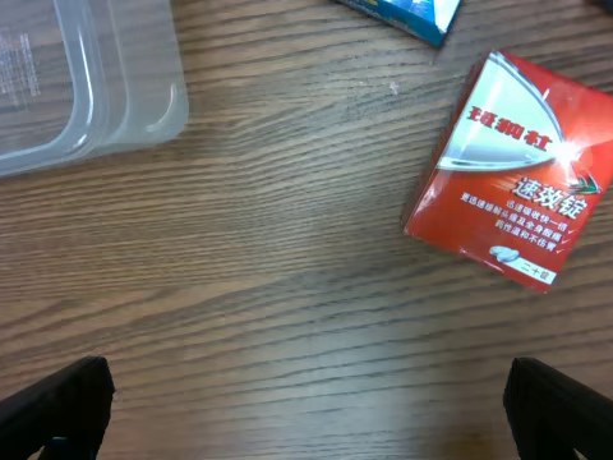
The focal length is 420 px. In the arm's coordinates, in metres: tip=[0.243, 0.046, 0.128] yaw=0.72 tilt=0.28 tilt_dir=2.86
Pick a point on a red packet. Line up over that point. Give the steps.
Red packet: at (540, 136)
Spot straight below the gripper: (342, 243)
Gap right in the image: about 0.085 m
Gap up in the image: about 0.058 m
Image right, in the arm's axes = (cos(yaw), sin(yaw)) = (cos(0.72), sin(0.72)) = (0.752, 0.659)
Image up, in the arm's axes = (-sin(yaw), cos(yaw)) = (-0.659, 0.752)
Move = gap right * image right + gap up * image up = 0.085 * (0.752, 0.659) + 0.058 * (-0.659, 0.752) = (0.026, 0.100) m
Goal = tip + move = (0.243, 0.046) + (0.026, 0.100) = (0.269, 0.146) m
Length of the move = sqrt(0.026^2 + 0.100^2) = 0.103 m
Lined up already (within 0.02 m)? 0.103 >= 0.02, so no
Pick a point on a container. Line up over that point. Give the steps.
Container: at (41, 81)
Spot straight below the gripper: (342, 243)
Gap right in the image: about -0.180 m
Gap up in the image: about 0.092 m
Image right, in the arm's axes = (cos(yaw), sin(yaw)) = (cos(0.72), sin(0.72)) = (0.752, 0.659)
Image up, in the arm's axes = (-sin(yaw), cos(yaw)) = (-0.659, 0.752)
Move = gap right * image right + gap up * image up = -0.180 * (0.752, 0.659) + 0.092 * (-0.659, 0.752) = (-0.196, -0.049) m
Goal = tip + move = (0.243, 0.046) + (-0.196, -0.049) = (0.047, -0.003) m
Length of the move = sqrt((-0.196)^2 + (-0.049)^2) = 0.202 m
Lined up already (within 0.02 m)? 0.202 >= 0.02, so no
